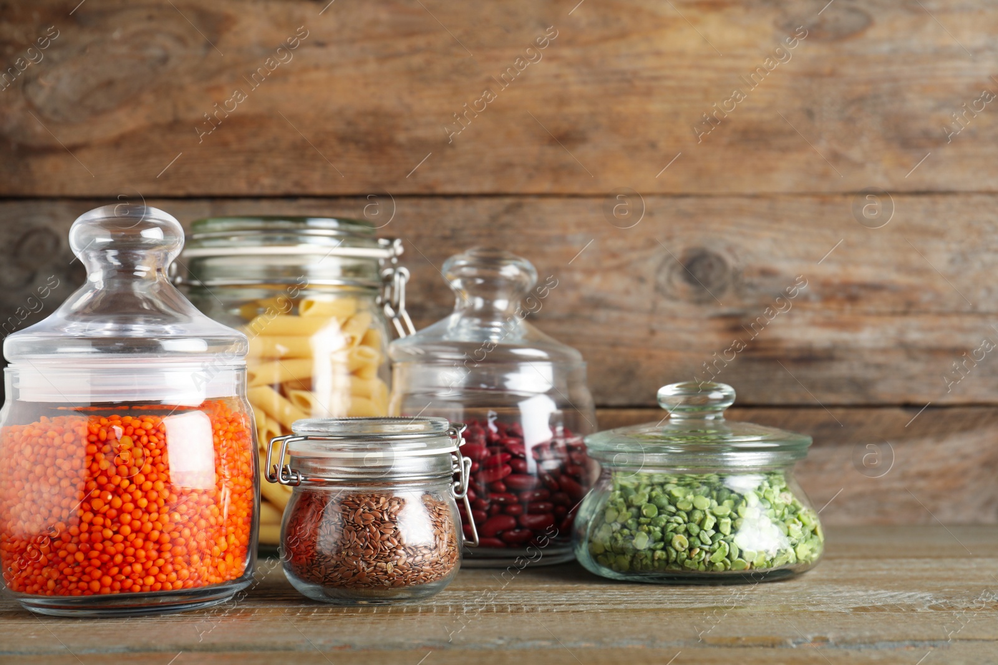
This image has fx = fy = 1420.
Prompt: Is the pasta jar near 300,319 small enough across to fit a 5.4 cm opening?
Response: no

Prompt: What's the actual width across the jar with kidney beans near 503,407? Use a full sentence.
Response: Side to side, the width of the jar with kidney beans near 503,407 is about 10.9 cm.

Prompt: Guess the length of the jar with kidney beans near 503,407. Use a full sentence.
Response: The longest visible dimension of the jar with kidney beans near 503,407 is 17.8 cm.

